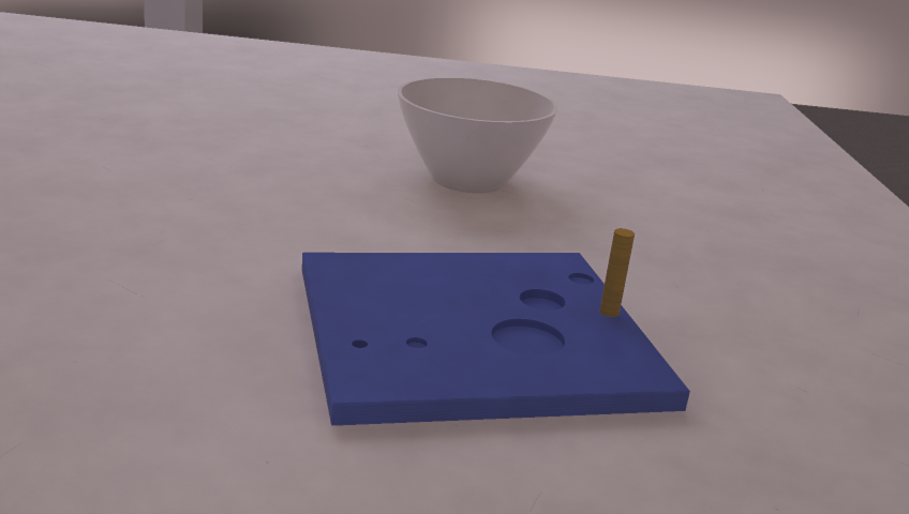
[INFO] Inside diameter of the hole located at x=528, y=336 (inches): 1.9
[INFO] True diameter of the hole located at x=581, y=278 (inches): 0.7
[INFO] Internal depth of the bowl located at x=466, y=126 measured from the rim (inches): 2.9
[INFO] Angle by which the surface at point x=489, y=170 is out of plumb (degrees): 30
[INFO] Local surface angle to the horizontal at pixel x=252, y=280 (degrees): 0
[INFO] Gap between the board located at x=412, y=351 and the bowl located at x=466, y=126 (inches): 5.3
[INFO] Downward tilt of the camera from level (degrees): 24
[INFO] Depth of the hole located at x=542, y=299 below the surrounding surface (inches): 0.3
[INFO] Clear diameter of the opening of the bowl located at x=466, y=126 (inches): 5.5
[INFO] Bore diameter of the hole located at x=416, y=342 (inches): 0.5
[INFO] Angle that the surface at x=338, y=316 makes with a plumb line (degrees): 90
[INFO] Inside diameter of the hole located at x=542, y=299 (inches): 1.3
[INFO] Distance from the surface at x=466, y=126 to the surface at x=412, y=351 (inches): 11.5
